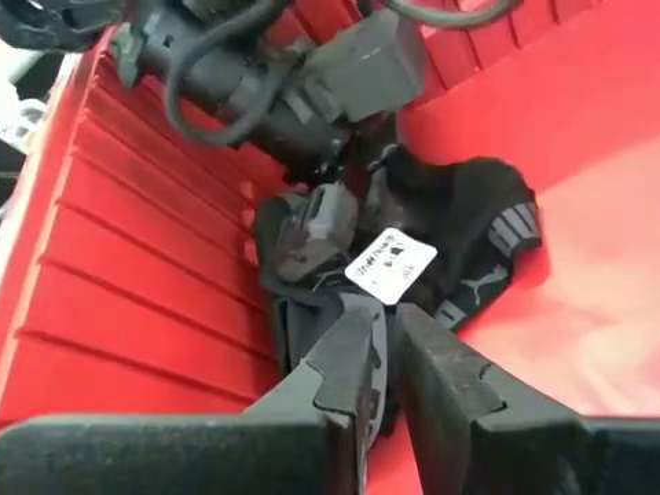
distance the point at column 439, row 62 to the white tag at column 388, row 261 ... 214 millimeters
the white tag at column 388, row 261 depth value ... 250 millimeters
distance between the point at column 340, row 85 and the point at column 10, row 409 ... 199 millimeters
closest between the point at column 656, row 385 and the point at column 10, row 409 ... the point at column 10, row 409
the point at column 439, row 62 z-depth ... 373 millimeters
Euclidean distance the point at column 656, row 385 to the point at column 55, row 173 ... 302 millimeters
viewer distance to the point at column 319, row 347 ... 79 millimeters
